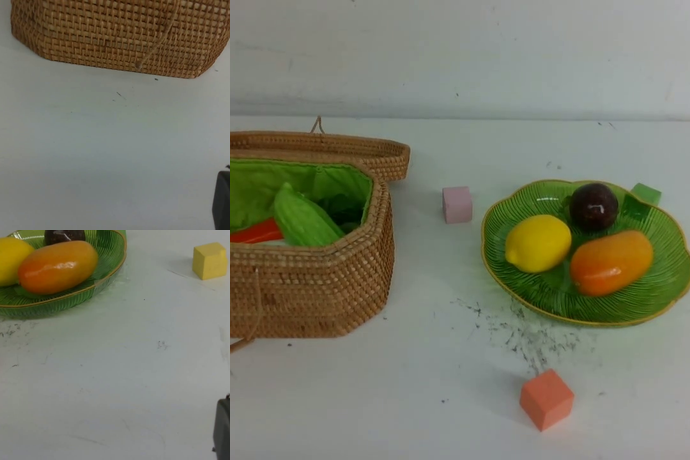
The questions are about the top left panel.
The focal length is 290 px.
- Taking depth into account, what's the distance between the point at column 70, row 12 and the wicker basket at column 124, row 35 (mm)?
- Approximately 59mm
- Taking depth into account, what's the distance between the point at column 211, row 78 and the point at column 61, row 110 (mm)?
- Approximately 223mm
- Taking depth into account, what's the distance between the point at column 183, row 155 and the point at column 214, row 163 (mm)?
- Approximately 33mm
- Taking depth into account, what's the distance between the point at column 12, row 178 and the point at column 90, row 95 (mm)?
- Approximately 120mm
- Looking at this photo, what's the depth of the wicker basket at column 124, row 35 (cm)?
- Approximately 30.2cm
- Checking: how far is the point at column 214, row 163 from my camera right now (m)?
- Approximately 0.280m
